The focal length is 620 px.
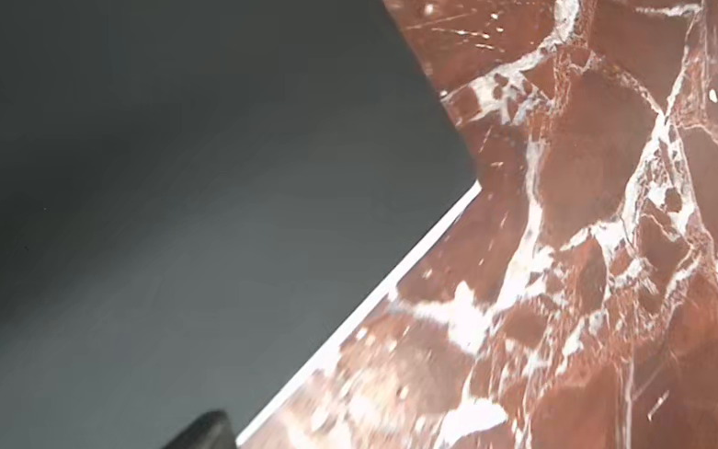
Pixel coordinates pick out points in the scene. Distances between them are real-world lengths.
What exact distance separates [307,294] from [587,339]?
124 millimetres

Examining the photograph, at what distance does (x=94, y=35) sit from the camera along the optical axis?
17.7cm

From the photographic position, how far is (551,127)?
246mm

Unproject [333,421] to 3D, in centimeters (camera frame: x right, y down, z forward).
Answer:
(-0.4, 5.4, 21.1)

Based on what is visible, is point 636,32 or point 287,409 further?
point 636,32

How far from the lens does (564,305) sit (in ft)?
0.826

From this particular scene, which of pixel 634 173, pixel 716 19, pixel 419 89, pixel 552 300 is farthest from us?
pixel 716 19

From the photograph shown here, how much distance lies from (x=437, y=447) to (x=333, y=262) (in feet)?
0.235

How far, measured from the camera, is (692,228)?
0.289 meters

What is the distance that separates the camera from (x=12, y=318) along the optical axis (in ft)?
0.574

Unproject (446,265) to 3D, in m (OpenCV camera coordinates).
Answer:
(0.032, 0.013, 0.226)

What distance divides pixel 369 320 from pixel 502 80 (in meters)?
0.095

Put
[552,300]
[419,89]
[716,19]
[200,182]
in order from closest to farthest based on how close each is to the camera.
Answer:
1. [200,182]
2. [419,89]
3. [552,300]
4. [716,19]

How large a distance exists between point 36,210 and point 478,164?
129 mm

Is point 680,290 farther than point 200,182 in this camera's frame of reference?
Yes

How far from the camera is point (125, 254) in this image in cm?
18.3

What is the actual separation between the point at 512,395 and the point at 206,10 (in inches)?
6.42

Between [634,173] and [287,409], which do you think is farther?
[634,173]

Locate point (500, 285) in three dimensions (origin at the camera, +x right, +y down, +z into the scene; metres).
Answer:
(0.054, 0.022, 0.237)

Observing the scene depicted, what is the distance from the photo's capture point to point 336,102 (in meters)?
0.205

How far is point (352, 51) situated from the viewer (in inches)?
8.14

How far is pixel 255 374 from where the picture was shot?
0.655 ft
